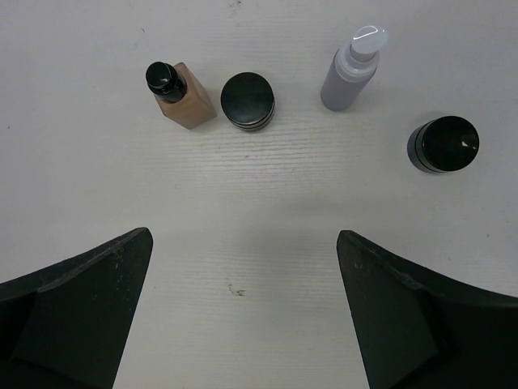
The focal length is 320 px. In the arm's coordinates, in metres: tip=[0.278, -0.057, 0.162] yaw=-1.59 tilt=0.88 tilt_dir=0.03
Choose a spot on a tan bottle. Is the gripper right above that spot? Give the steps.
Tan bottle: at (182, 96)
Where the gripper would land: (259, 217)
Gap right in the image: about -0.053 m
Gap up in the image: about 0.091 m
Image right, in the arm's axes = (cos(yaw), sin(yaw)) = (cos(-1.59), sin(-1.59)) = (-0.019, -1.000)
Image up, in the arm's axes = (-sin(yaw), cos(yaw)) = (1.000, -0.019)
Move = gap right * image right + gap up * image up = -0.053 * (-0.019, -1.000) + 0.091 * (1.000, -0.019) = (0.092, 0.051) m
Target = tip + move = (0.278, -0.057) + (0.092, 0.051) = (0.370, -0.006) m
Distance to move = sqrt(0.092^2 + 0.051^2) = 0.105 m
Lined up (within 0.02 m)? 0.105 >= 0.02, so no
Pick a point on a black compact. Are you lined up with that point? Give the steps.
Black compact: at (248, 100)
Where the gripper would land: (259, 217)
Gap right in the image: about -0.008 m
Gap up in the image: about 0.098 m
Image right, in the arm's axes = (cos(yaw), sin(yaw)) = (cos(-1.59), sin(-1.59)) = (-0.019, -1.000)
Image up, in the arm's axes = (-sin(yaw), cos(yaw)) = (1.000, -0.019)
Move = gap right * image right + gap up * image up = -0.008 * (-0.019, -1.000) + 0.098 * (1.000, -0.019) = (0.098, 0.006) m
Target = tip + move = (0.278, -0.057) + (0.098, 0.006) = (0.376, -0.051) m
Distance to move = sqrt(0.098^2 + 0.006^2) = 0.098 m
Lined up (within 0.02 m)? 0.098 >= 0.02, so no
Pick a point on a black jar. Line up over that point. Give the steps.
Black jar: at (442, 144)
Where the gripper would land: (259, 217)
Gap right in the image: about 0.148 m
Gap up in the image: about 0.061 m
Image right, in the arm's axes = (cos(yaw), sin(yaw)) = (cos(-1.59), sin(-1.59)) = (-0.019, -1.000)
Image up, in the arm's axes = (-sin(yaw), cos(yaw)) = (1.000, -0.019)
Move = gap right * image right + gap up * image up = 0.148 * (-0.019, -1.000) + 0.061 * (1.000, -0.019) = (0.058, -0.149) m
Target = tip + move = (0.278, -0.057) + (0.058, -0.149) = (0.336, -0.206) m
Distance to move = sqrt(0.058^2 + (-0.149)^2) = 0.160 m
Lined up before the move (within 0.02 m)? 0.160 >= 0.02, so no
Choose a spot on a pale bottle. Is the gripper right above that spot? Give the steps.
Pale bottle: at (352, 73)
Where the gripper would land: (259, 217)
Gap right in the image: about 0.064 m
Gap up in the image: about 0.099 m
Image right, in the arm's axes = (cos(yaw), sin(yaw)) = (cos(-1.59), sin(-1.59)) = (-0.019, -1.000)
Image up, in the arm's axes = (-sin(yaw), cos(yaw)) = (1.000, -0.019)
Move = gap right * image right + gap up * image up = 0.064 * (-0.019, -1.000) + 0.099 * (1.000, -0.019) = (0.098, -0.066) m
Target = tip + move = (0.278, -0.057) + (0.098, -0.066) = (0.376, -0.123) m
Distance to move = sqrt(0.098^2 + (-0.066)^2) = 0.118 m
Lined up (within 0.02 m)? 0.118 >= 0.02, so no
